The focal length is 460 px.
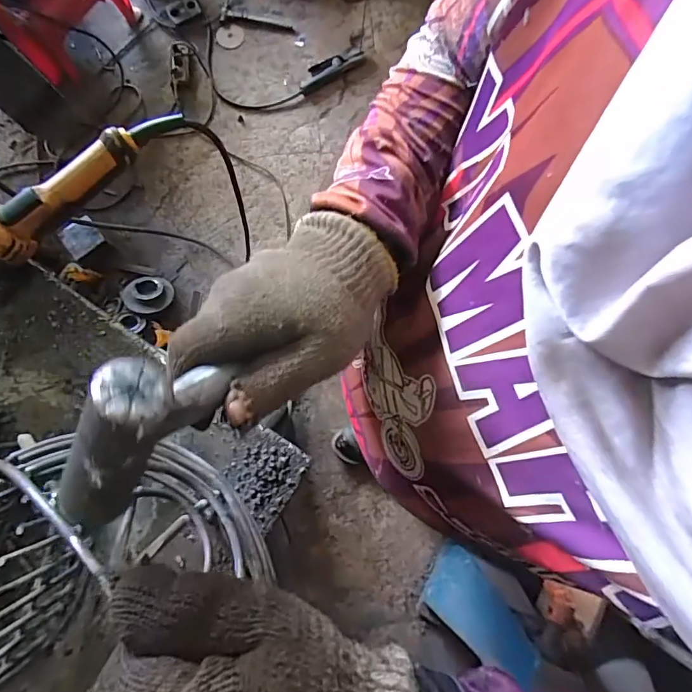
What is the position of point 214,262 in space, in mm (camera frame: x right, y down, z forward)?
(-392, -251, 1288)

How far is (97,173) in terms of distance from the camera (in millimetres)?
366

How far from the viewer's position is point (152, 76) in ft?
4.204

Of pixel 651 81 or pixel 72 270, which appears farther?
pixel 72 270

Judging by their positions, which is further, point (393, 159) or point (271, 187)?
point (271, 187)

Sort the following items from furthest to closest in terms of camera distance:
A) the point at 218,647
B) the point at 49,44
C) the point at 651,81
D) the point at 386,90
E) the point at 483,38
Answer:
the point at 49,44 → the point at 386,90 → the point at 483,38 → the point at 218,647 → the point at 651,81

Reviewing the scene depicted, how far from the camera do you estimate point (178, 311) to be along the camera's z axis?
1.229 m

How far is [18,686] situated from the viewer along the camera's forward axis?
15.13 inches

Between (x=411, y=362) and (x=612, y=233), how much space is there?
152 millimetres

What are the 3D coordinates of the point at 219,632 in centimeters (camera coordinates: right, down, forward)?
(-5.1, 10.9, 18.8)

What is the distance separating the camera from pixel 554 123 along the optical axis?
7.82 inches

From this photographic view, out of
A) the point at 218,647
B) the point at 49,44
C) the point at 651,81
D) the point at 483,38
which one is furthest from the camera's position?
the point at 49,44

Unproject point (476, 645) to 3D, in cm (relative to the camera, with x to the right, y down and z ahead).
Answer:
(23.8, 56.2, 99.7)

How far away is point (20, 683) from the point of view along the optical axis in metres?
0.384

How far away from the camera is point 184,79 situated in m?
1.253

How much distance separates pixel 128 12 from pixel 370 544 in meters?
1.737

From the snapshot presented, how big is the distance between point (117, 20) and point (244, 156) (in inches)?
24.21

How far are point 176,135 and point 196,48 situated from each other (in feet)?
0.891

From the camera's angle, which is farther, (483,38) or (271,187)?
(271,187)

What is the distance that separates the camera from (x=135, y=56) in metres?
1.269

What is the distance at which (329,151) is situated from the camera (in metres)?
1.324

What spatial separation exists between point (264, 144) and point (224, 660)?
4.473 feet

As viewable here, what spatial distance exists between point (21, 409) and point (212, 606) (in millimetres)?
320
